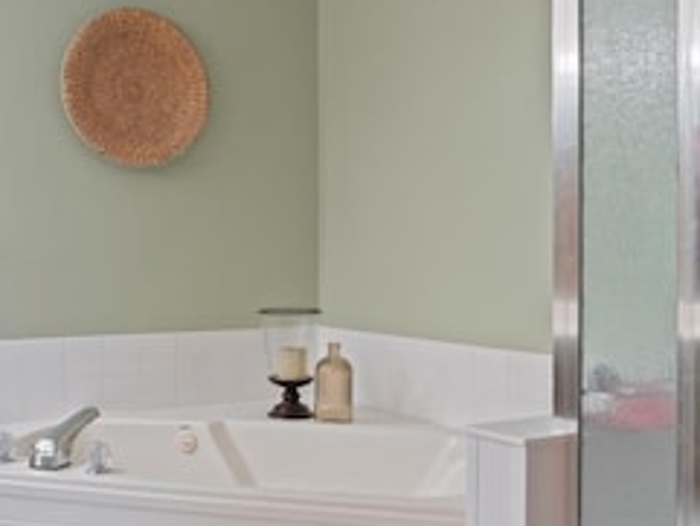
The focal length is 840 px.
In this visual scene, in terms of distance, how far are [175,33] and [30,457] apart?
5.72 ft

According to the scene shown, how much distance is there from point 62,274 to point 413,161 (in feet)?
4.61

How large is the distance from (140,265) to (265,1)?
1261 mm

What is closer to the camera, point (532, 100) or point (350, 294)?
point (532, 100)

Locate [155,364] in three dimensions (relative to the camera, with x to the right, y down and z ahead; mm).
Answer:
(-796, 410, 3314)

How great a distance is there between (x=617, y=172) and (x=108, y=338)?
7.04 feet

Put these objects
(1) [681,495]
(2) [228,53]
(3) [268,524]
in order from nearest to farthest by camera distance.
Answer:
(1) [681,495]
(3) [268,524]
(2) [228,53]

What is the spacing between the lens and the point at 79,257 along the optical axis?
10.4 ft

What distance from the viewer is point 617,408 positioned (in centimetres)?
170

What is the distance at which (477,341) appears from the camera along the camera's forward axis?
2.97 meters

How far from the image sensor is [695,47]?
5.12 feet

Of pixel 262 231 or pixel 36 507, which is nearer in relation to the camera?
pixel 36 507

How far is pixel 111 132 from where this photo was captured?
10.4 feet

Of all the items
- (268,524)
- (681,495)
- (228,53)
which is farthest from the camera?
(228,53)

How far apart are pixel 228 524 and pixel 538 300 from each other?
1.20m

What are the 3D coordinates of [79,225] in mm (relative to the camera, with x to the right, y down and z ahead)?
(-1056, -146, 3158)

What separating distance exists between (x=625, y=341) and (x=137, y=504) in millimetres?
1346

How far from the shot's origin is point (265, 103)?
3.61 m

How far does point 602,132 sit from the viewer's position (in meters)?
1.75

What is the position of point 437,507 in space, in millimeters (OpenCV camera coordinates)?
(205, 612, 2144)

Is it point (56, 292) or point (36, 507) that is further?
point (56, 292)

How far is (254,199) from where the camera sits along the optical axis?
3.59 meters

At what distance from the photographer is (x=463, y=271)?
303cm
